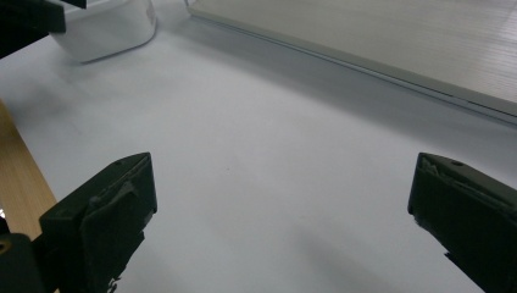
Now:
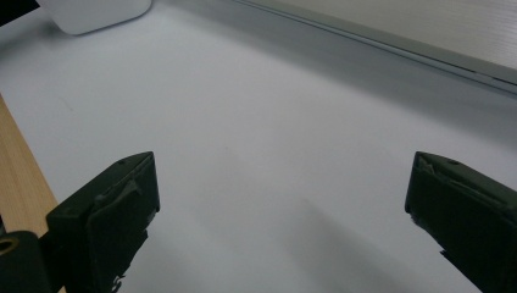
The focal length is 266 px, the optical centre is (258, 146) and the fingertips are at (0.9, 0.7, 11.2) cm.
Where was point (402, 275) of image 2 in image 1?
[401, 281]
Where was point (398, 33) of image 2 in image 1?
[384, 61]
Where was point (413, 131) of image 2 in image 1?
[399, 148]
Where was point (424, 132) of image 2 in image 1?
[410, 149]
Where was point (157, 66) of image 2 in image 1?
[162, 91]
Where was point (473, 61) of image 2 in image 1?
[450, 87]
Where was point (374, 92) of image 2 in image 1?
[364, 114]
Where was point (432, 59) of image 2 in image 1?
[415, 84]
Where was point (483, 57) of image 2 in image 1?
[458, 83]
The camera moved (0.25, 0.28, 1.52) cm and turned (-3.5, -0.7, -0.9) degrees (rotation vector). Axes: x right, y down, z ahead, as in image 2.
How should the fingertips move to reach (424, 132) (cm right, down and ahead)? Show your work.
Same point in image 1: (410, 149)
Lens distortion: small
Corrected for the turn = (410, 149) rotated by (3.5, 0.7, 0.9) degrees = (415, 135)
Parallax in x = 415 − 424 = -9 px, too small to triangulate
Depth ≈ 16.3 cm
Right of the camera = (x − centre x) × depth / focal length = (424 − 258) × 16.3 / 266 = 10.2 cm
Down from the camera = (y − centre y) × depth / focal length = (132 − 146) × 16.3 / 266 = -0.9 cm
Offset = (right, down, depth) − fingertips = (10.2, -0.9, 16.3) − (0.9, 0.7, 11.2) = (9.3, -1.6, 5.1) cm
Between the fingers? no
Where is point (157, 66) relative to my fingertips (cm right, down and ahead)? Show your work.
Same point in image 1: (162, 91)
Lens distortion: small
Corrected for the turn = (162, 91) rotated by (3.5, 0.7, 0.9) degrees = (165, 73)
Parallax in x = 165 − 157 = 8 px, too small to triangulate
Depth ≈ 25.5 cm
Right of the camera = (x − centre x) × depth / focal length = (157 − 258) × 25.5 / 266 = -9.7 cm
Down from the camera = (y − centre y) × depth / focal length = (66 − 146) × 25.5 / 266 = -7.7 cm
Offset = (right, down, depth) − fingertips = (-9.7, -7.7, 25.5) − (0.9, 0.7, 11.2) = (-10.6, -8.4, 14.3) cm
Between the fingers? no
